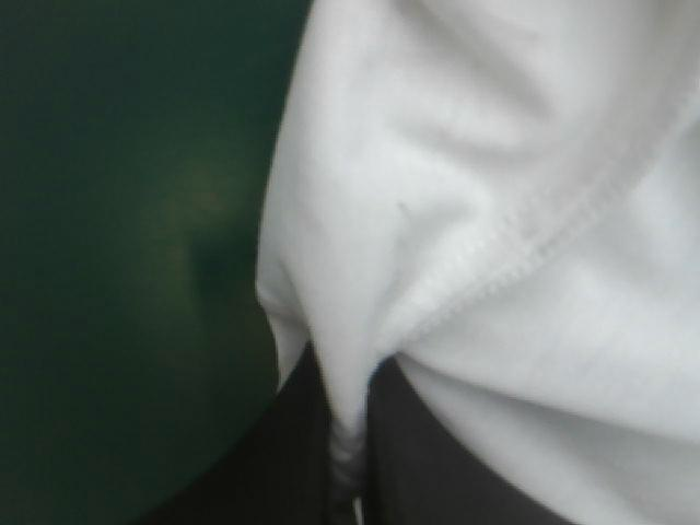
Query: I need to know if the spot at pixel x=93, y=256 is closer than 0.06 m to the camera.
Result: Nope.
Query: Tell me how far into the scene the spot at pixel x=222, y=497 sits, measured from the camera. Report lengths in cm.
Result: 6.3 cm, roughly.
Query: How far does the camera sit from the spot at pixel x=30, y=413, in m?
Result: The camera is 0.135 m from the spot at pixel x=30, y=413.
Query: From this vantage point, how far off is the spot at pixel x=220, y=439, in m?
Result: It's 0.132 m away.
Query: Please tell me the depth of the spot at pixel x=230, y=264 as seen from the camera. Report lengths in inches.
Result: Maybe 4.7 in.
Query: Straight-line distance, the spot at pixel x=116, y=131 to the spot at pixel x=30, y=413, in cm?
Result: Somewhere around 7.5 cm.
